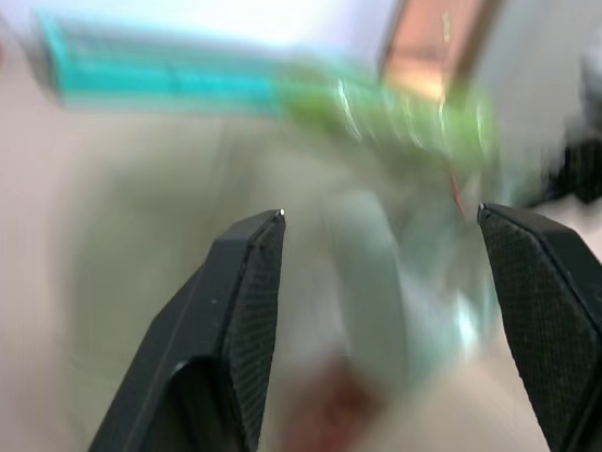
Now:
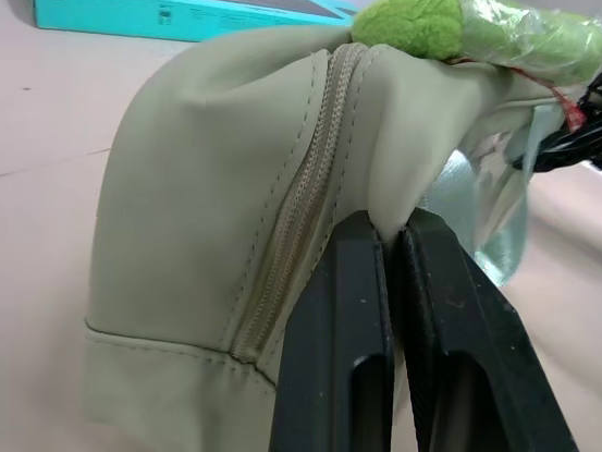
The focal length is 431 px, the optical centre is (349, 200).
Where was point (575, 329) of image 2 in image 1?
hidden
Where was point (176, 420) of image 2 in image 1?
out of view
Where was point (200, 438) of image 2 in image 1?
out of view
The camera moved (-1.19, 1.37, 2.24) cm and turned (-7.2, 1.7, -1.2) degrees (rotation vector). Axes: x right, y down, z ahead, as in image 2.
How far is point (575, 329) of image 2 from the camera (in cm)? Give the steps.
Match in image 1: hidden, so can't triangulate
Estimated depth: about 30.4 cm
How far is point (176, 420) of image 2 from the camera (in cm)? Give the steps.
Match in image 1: out of view, so can't triangulate
Estimated depth: about 11.6 cm
